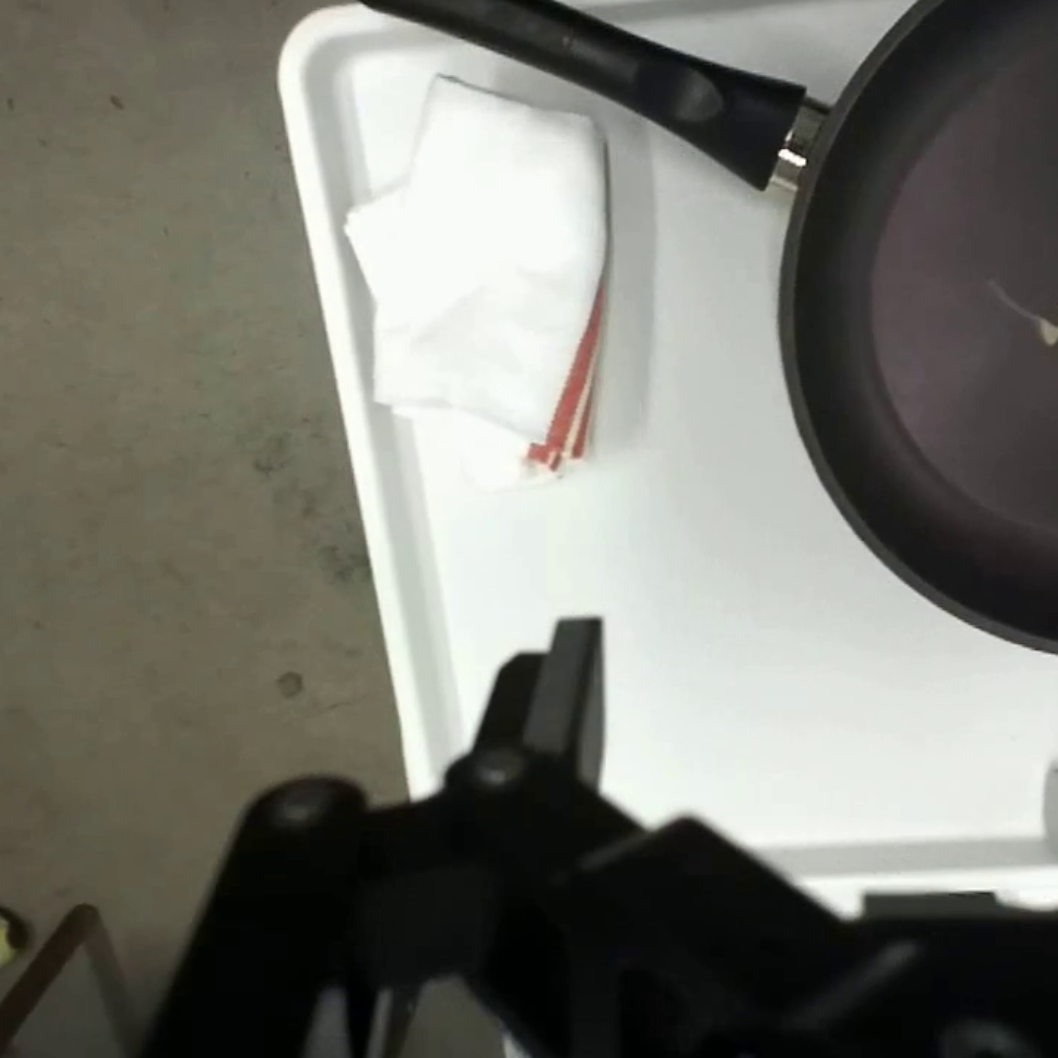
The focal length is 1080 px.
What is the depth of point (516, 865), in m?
0.10
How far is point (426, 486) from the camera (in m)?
0.55
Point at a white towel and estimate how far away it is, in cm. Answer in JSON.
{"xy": [482, 241], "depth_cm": 45.9}
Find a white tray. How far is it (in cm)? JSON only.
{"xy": [829, 721], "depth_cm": 56.7}
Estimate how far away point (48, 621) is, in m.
1.44
